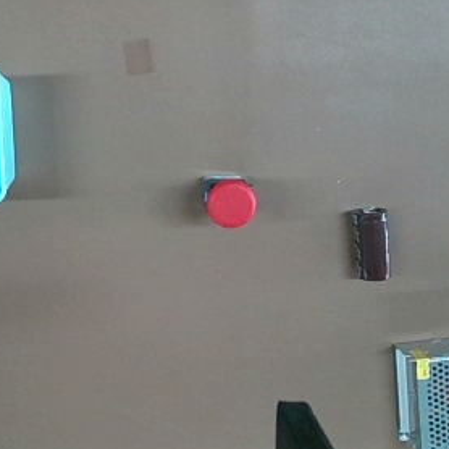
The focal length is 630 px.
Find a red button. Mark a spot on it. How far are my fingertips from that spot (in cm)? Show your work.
Where the fingertips would meet: at (96, 419), depth ≈ 16.4 cm
Red button: at (233, 199), depth ≈ 49.1 cm
Forward = object depth - fingertip depth = 49.1 - 16.4 = 32.7 cm
Right of the fingertips ≈ 8.7 cm
Down from the fingertips ≈ -4.9 cm
Total distance = √(forward² + right² + down²) = √(32.7² + 8.7² + (-4.9)²) = 34.2 cm
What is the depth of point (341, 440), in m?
0.59
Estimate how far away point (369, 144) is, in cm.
55.7
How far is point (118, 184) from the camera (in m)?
0.57
